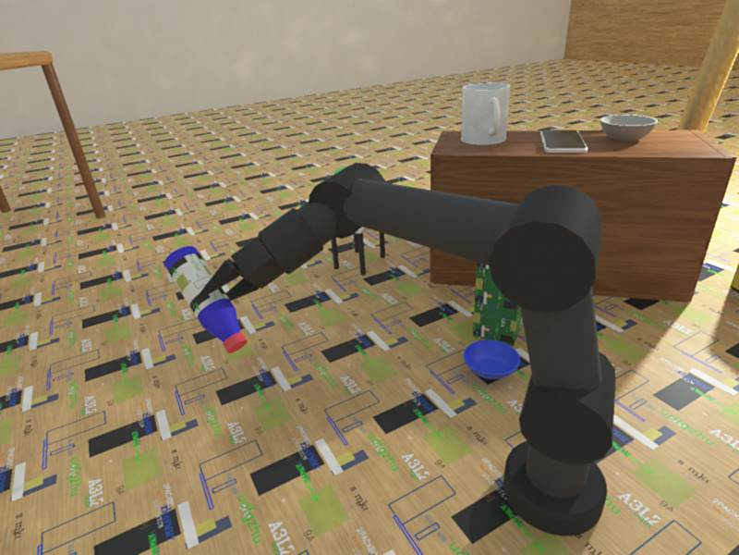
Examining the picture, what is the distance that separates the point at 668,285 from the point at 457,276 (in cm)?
38.2

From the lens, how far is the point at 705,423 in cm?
64.1

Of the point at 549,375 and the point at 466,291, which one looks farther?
the point at 466,291

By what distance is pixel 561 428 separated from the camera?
1.499 feet

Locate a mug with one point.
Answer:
(485, 113)

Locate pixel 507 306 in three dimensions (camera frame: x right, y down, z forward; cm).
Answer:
(22.3, 4.7, 77.5)

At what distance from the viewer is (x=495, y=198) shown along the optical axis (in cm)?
88.2

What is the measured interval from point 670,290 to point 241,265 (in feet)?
2.514

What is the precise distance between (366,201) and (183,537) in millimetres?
445

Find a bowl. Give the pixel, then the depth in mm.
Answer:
[491, 359], 774 mm

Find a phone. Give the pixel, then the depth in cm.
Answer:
[563, 141], 86.8 cm

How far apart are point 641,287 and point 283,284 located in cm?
70.8

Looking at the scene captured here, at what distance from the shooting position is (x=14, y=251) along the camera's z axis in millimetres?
1281

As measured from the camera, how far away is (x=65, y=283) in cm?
110.1

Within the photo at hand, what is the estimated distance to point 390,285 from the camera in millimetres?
1006

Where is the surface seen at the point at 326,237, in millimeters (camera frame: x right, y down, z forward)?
(-60, -56, 673)

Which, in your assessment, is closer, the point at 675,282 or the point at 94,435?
the point at 94,435

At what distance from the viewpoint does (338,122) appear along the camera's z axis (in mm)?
2492

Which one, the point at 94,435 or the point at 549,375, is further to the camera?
the point at 94,435

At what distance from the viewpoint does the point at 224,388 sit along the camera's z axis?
0.758 m
